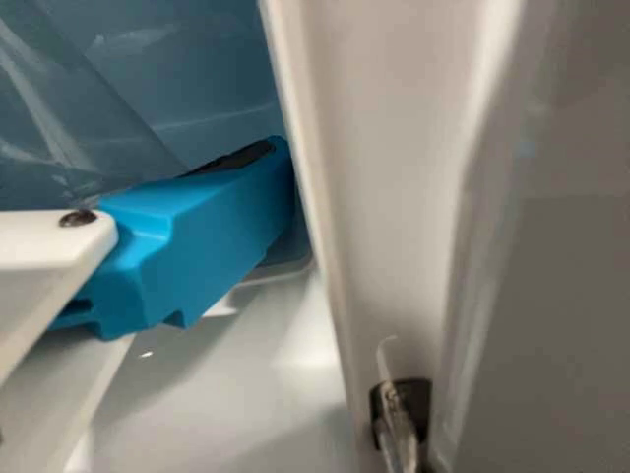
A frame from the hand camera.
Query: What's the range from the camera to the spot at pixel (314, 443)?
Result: 0.122 m
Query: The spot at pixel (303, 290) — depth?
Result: 0.156 m
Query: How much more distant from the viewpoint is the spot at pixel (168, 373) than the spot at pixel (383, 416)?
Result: 0.055 m
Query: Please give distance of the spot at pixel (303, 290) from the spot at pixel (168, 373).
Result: 0.053 m
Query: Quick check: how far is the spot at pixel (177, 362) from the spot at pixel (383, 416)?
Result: 0.083 m
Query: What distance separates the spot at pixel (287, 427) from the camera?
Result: 0.127 m
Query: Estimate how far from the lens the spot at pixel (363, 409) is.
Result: 0.088 m
